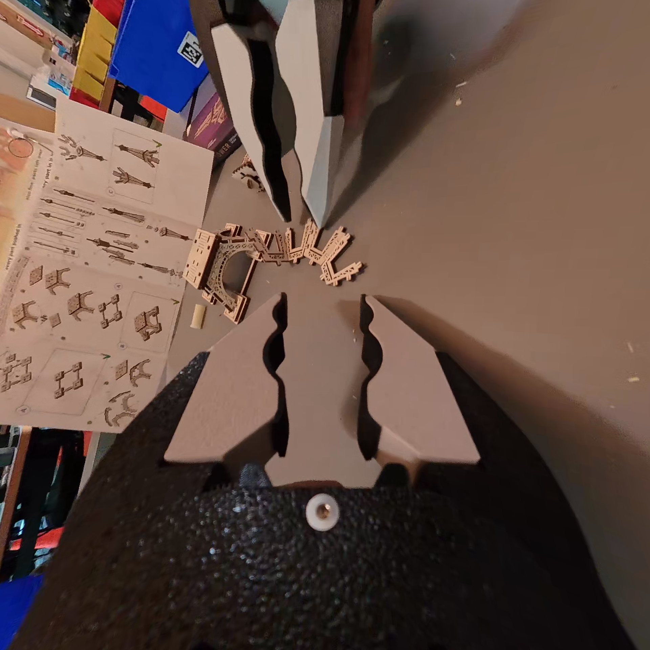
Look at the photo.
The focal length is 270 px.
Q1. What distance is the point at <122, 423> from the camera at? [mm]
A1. Somewhere near 291 mm.

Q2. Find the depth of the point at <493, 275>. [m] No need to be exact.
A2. About 0.12 m from the camera.

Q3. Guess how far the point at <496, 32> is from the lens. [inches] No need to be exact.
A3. Around 5 in.

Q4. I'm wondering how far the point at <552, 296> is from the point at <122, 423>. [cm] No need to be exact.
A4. Looks like 37 cm.

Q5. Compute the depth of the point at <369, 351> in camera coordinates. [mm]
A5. 108 mm.

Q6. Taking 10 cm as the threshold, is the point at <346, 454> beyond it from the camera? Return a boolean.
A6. True

